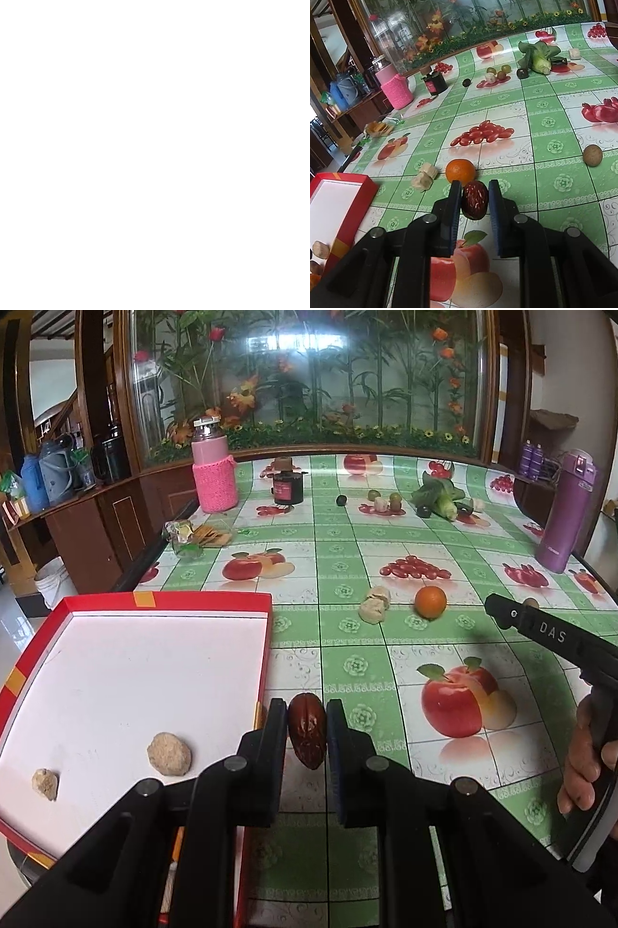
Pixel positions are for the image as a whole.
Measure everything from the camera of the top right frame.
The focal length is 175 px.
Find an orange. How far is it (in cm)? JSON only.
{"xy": [461, 171], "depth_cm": 18.1}
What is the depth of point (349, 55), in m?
1.461
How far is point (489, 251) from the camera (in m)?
0.127
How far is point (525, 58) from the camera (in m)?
0.365
